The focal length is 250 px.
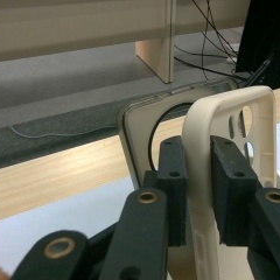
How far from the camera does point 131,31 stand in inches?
58.83

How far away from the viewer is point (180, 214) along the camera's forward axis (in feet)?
0.26

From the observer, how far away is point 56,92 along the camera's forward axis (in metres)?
1.77

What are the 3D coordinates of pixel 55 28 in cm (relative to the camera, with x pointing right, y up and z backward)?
(-42.7, 57.2, -136.4)

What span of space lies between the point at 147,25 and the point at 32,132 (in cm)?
89.6

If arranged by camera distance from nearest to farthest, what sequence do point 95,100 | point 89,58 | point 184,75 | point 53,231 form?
point 53,231 → point 95,100 → point 184,75 → point 89,58

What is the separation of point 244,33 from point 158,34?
1.696 ft

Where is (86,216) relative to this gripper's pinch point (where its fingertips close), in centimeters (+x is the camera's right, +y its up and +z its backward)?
(-7.7, -6.9, -15.0)

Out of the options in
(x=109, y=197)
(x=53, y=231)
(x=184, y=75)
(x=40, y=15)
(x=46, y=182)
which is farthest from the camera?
(x=184, y=75)

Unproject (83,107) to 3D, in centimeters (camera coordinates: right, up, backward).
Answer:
(-34.1, 19.8, -162.3)

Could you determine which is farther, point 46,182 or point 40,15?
point 40,15

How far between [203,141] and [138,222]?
4.5cm

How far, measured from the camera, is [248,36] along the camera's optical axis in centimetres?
138.2

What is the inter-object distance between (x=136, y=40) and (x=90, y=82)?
492 millimetres

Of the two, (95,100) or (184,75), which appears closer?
(95,100)

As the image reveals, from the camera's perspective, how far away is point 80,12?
1.35 metres

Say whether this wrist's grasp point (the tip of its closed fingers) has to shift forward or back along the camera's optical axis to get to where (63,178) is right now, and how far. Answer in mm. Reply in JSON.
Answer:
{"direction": "forward", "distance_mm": 217}

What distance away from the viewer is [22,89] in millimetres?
1825

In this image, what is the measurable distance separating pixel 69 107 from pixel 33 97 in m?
0.29

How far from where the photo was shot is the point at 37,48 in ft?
4.59

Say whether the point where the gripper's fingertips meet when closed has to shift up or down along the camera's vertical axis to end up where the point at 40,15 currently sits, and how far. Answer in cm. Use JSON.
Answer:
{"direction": "up", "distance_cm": 61.5}

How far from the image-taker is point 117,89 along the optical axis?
177.1 centimetres

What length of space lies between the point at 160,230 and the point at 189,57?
7.142ft

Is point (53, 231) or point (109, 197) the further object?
point (109, 197)

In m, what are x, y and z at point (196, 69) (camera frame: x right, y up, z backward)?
(0.438, 0.544, -1.909)

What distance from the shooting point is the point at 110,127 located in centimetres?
146.6

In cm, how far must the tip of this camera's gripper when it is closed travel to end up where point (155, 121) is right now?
3.3
